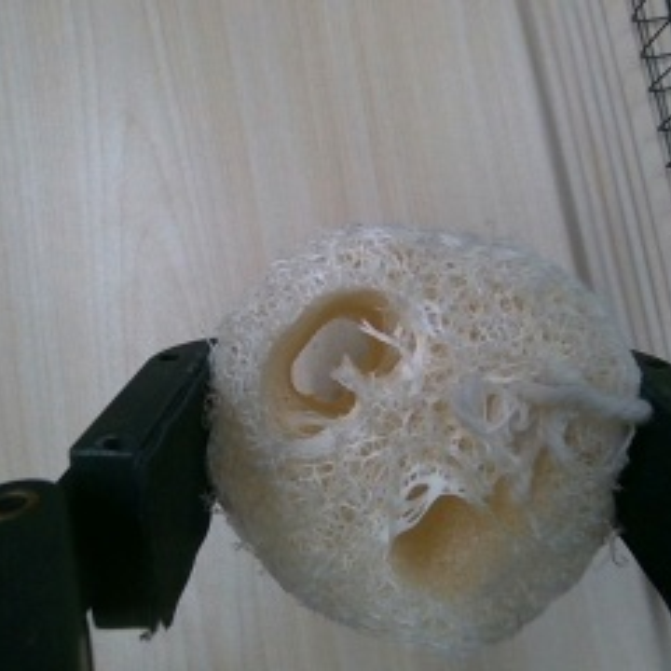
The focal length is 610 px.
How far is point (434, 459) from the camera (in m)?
0.070
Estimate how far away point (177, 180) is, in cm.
20.7
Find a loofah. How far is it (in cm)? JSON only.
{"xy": [429, 409], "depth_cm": 6.9}
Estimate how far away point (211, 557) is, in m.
0.194
